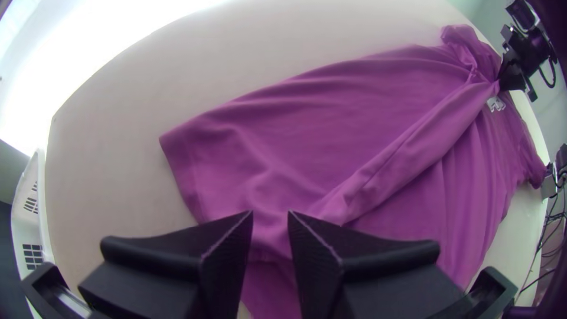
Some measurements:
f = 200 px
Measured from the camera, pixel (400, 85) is 17.9 cm away.
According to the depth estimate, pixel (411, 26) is 23.1 cm from the camera.
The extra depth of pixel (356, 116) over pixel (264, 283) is 3.5 cm.
